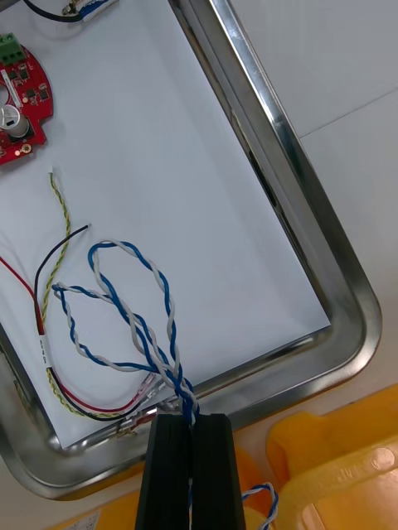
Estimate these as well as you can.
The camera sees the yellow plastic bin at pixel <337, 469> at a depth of 0.16 meters.
